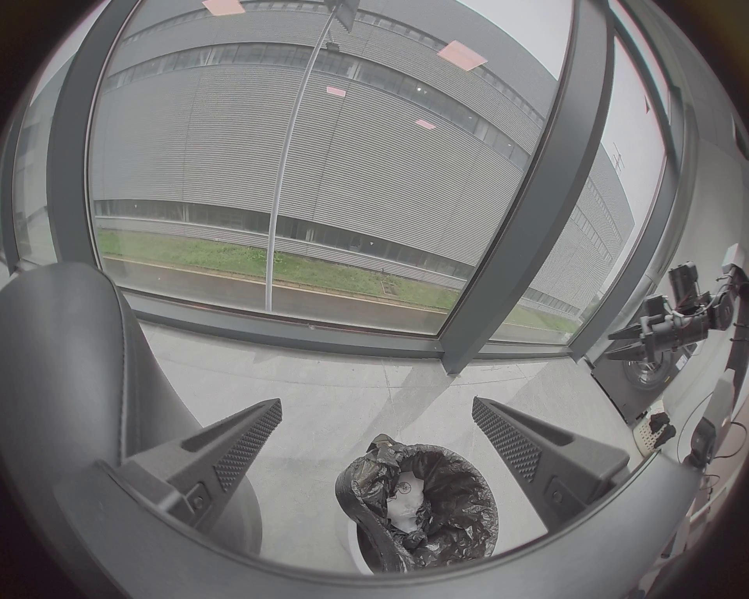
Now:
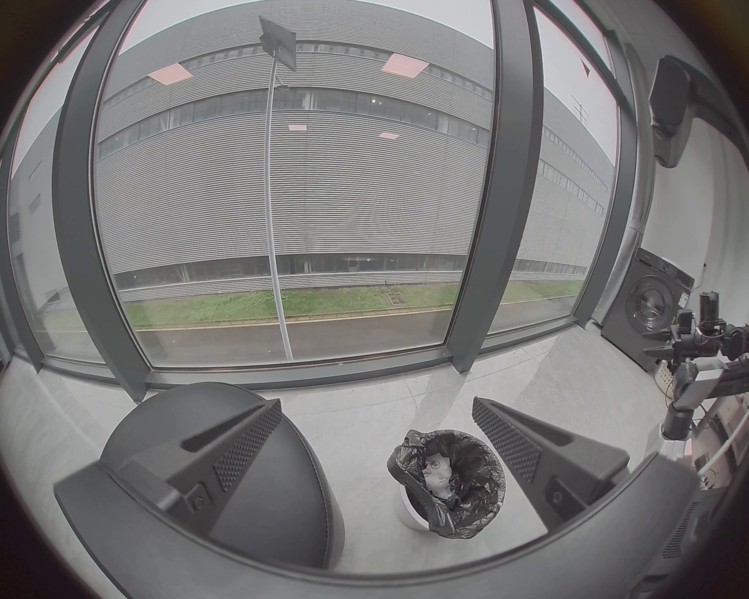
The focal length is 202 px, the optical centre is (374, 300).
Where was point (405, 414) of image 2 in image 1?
[374, 407]
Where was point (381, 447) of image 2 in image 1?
[335, 443]
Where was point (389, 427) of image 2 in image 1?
[351, 418]
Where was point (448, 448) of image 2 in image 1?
[427, 469]
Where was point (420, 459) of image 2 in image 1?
[388, 484]
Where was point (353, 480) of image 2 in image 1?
[289, 477]
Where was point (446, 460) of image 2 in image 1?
[419, 483]
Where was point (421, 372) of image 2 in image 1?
[404, 362]
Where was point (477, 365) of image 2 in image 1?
[468, 370]
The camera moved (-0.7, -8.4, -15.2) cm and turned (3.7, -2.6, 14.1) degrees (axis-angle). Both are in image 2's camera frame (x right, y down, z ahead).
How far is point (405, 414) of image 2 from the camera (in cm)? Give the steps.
In image 1: (374, 407)
Lens distortion: too large to triangulate
Depth ≈ 68.1 cm
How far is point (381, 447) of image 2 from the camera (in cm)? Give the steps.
In image 1: (335, 443)
Lens distortion: too large to triangulate
Depth ≈ 56.5 cm
